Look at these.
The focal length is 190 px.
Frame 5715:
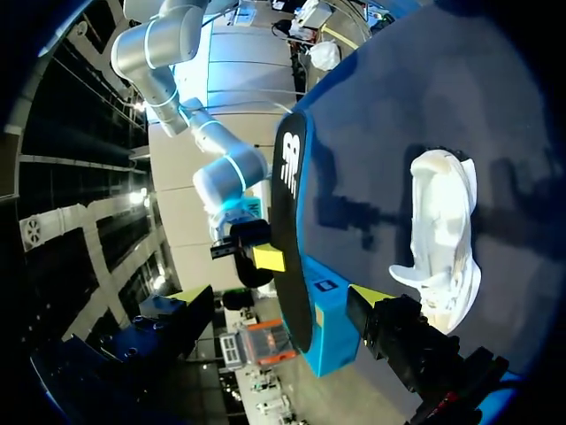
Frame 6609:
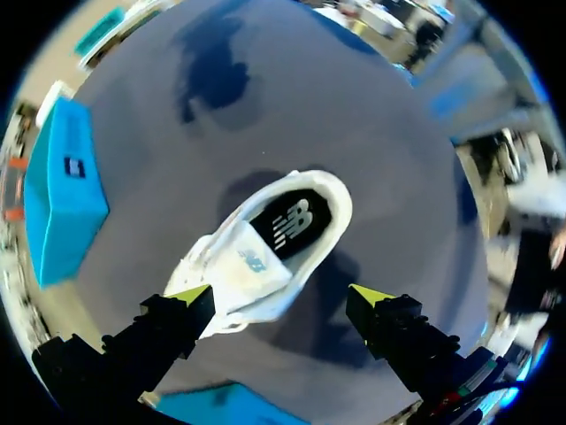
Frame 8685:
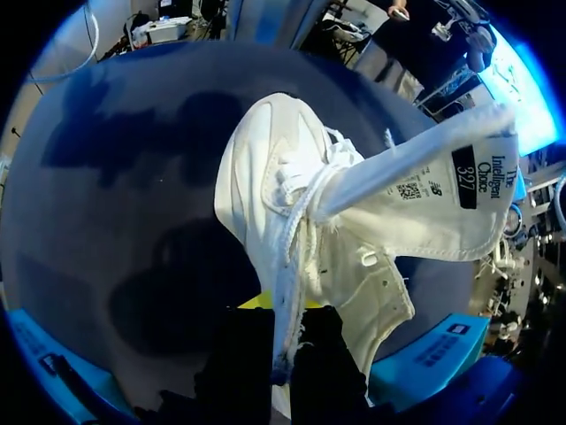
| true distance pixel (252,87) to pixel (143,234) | 267 mm |
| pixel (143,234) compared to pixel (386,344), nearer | Pixel (143,234) |
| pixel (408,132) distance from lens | 355 mm |
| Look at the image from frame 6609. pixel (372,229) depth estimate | 251 mm |
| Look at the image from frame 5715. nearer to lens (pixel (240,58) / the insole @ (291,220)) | The insole @ (291,220) |
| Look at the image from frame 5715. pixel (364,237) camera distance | 435 mm |
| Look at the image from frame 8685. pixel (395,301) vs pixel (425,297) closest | Pixel (395,301) |
